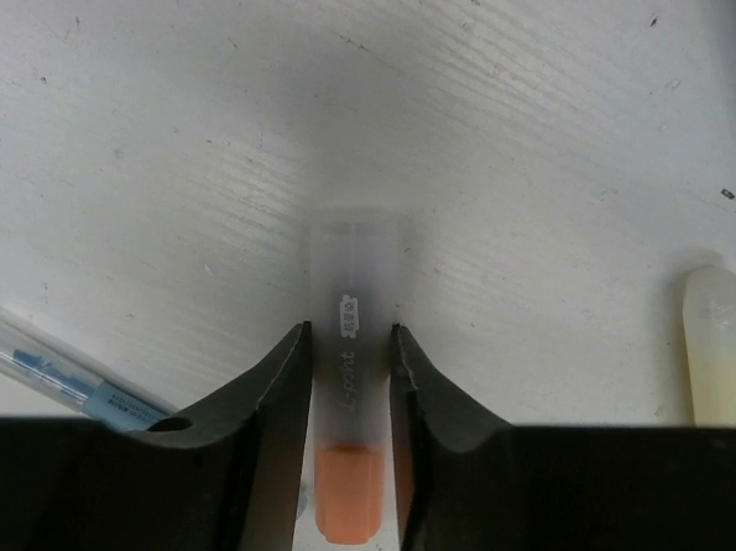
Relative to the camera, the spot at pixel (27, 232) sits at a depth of 13.9 cm.
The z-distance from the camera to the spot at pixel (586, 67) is 11.8 cm.
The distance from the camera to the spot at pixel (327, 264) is 13.3 cm.
